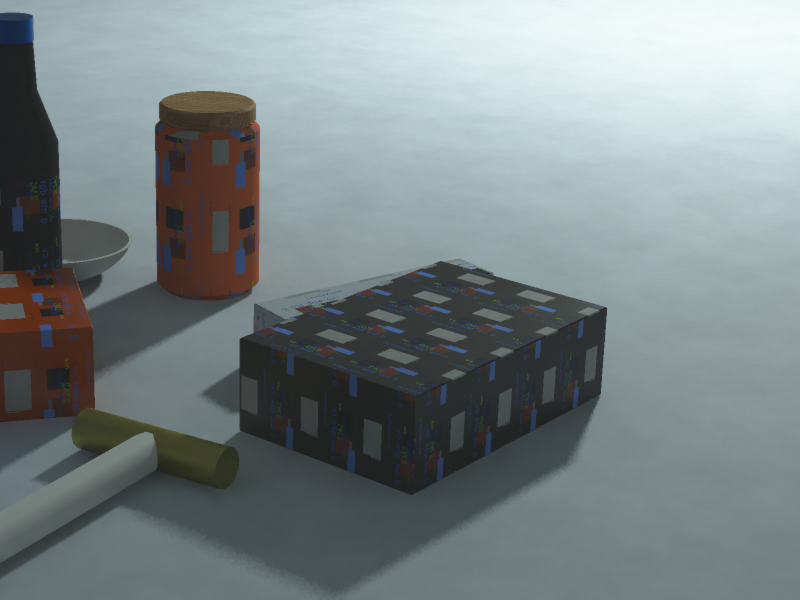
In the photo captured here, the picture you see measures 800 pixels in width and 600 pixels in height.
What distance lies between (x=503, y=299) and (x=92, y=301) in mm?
351

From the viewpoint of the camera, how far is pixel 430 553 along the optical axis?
3.429 ft

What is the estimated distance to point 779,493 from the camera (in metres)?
1.135

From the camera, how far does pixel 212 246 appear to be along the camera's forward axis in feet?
4.625

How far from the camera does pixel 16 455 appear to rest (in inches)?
45.31

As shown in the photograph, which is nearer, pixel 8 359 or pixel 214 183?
pixel 8 359

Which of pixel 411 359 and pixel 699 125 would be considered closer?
pixel 411 359

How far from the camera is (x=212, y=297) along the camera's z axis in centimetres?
142.6

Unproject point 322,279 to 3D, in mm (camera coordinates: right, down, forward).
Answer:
(-64, -17, 1487)

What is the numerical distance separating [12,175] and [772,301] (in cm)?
61.1

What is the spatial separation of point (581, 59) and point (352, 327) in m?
1.196

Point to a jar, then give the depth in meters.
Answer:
[207, 195], 1.395 meters

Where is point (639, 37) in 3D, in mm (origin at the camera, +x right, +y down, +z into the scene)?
(325, -357, 2463)

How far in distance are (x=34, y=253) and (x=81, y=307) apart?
12.9 centimetres

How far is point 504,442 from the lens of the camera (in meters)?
1.187

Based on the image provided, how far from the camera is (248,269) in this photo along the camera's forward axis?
143.5cm

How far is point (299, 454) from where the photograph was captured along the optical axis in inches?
45.92

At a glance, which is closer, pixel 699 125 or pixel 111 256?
pixel 111 256
